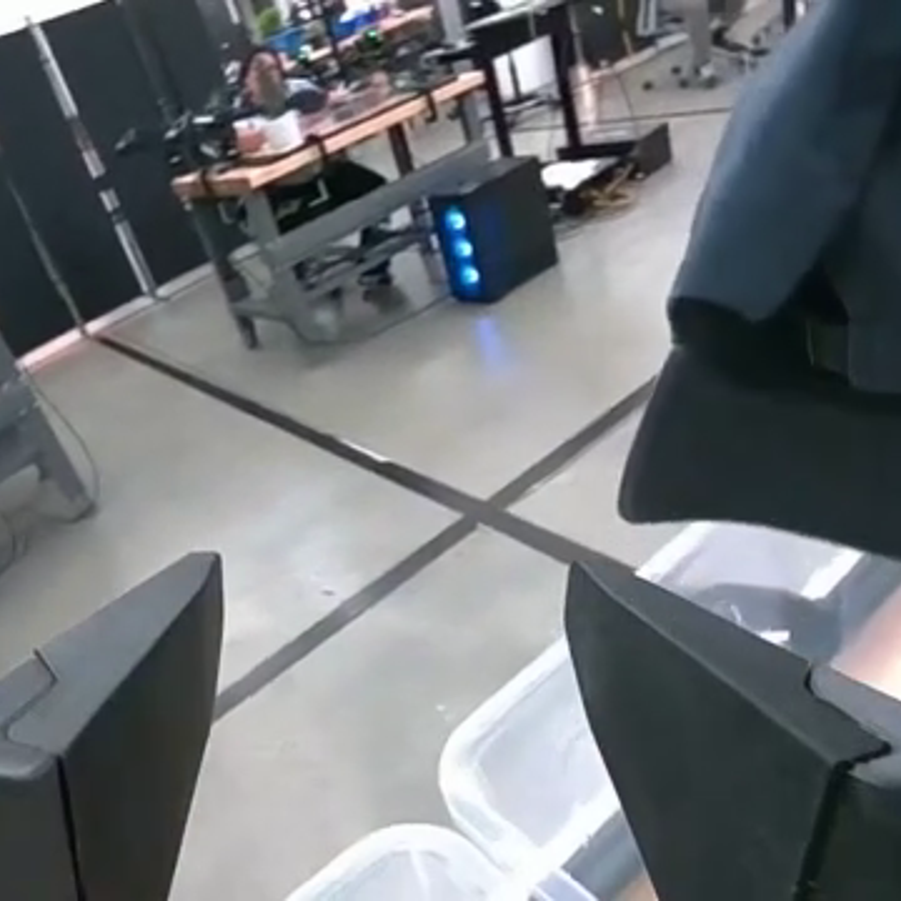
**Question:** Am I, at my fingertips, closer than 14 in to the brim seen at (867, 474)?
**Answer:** yes

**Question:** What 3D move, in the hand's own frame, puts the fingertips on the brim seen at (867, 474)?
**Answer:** 5.9 in right; 1.3 in down; 5.2 in forward

